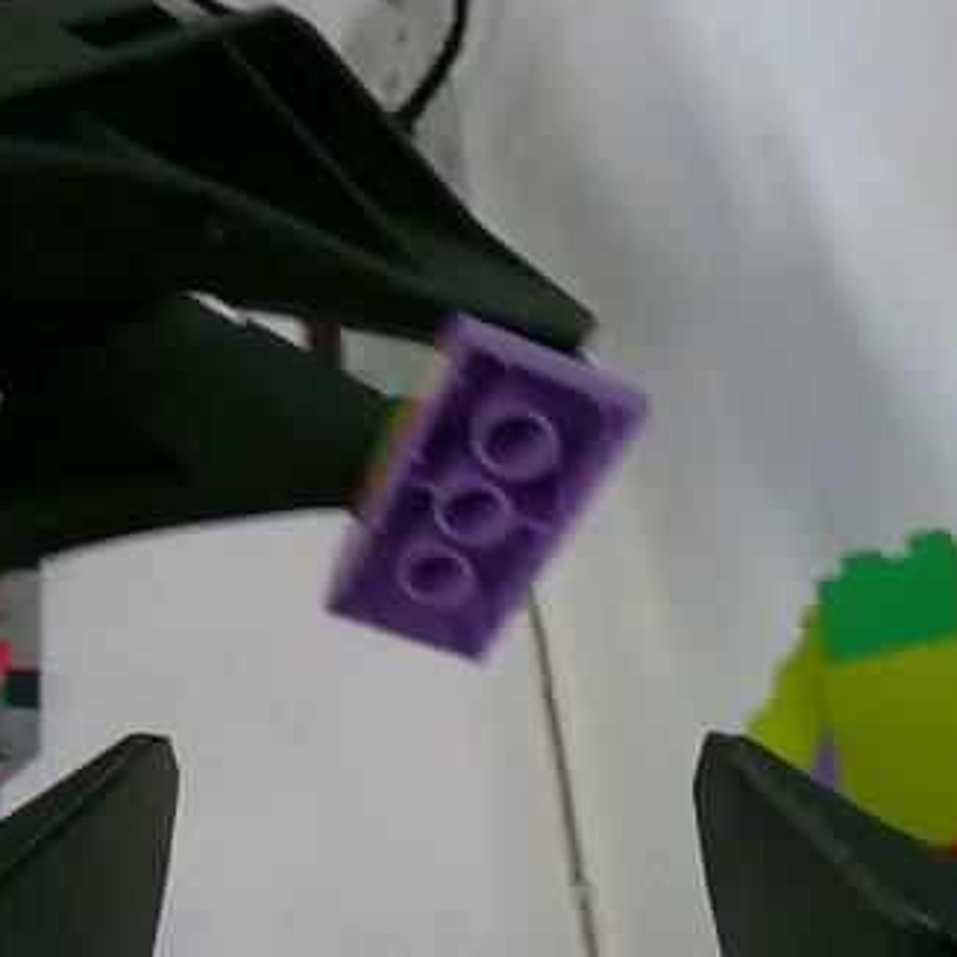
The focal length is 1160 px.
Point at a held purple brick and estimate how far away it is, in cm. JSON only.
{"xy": [485, 485], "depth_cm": 18.6}
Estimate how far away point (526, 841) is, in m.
0.397
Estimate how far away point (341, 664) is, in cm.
50.4
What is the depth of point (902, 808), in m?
0.225
